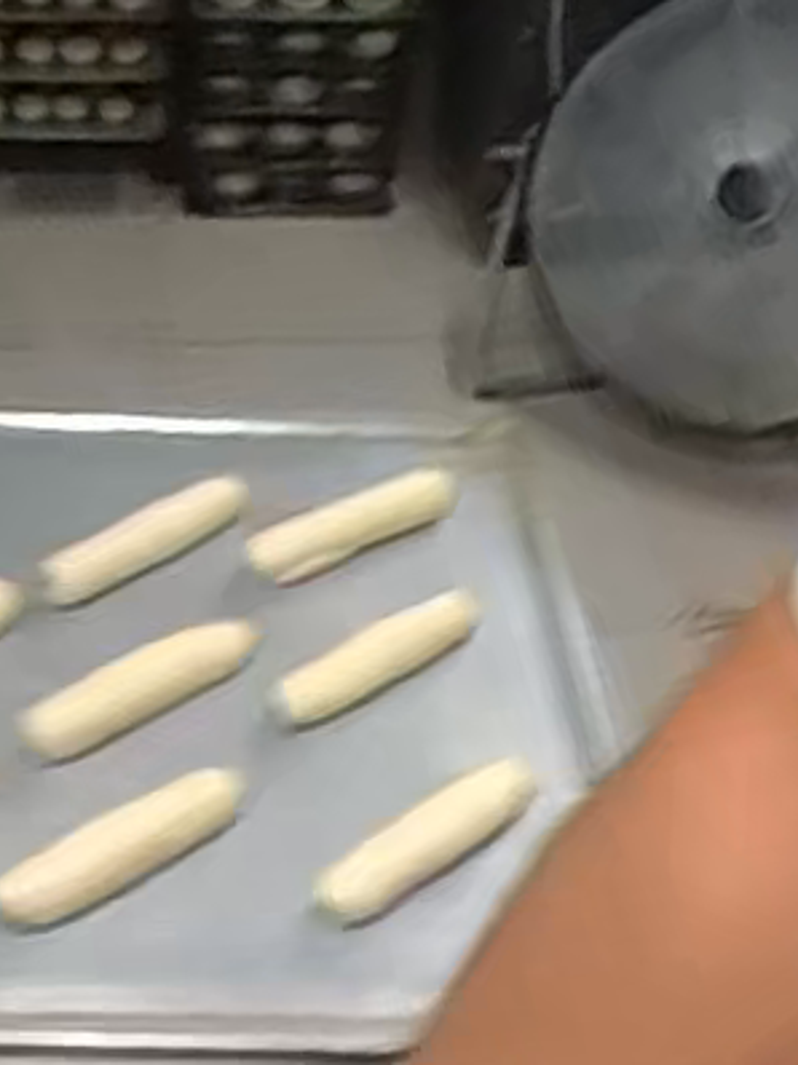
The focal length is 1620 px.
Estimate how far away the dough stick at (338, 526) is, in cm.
70.1
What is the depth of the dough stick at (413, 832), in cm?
56.6
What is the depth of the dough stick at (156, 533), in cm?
68.6
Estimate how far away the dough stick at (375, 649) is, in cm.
63.2
